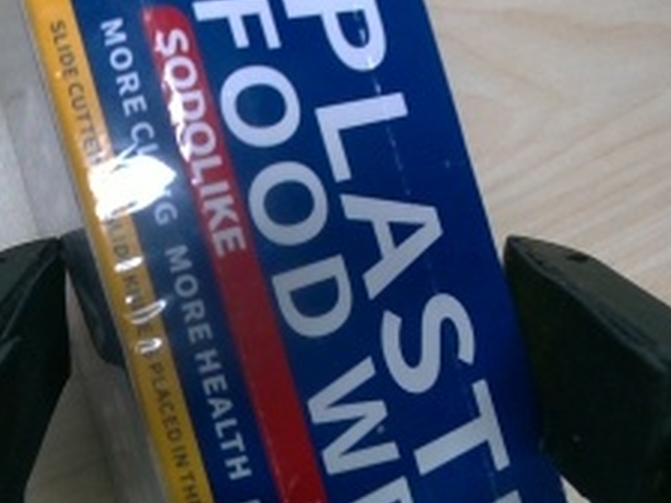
From the look of it, the point at (621,121) is 0.181 metres from the camera.
The point at (40,429) has a depth from the camera of 0.078 metres.
In this image, the depth of the point at (310,366) is roughly 0.074 metres.
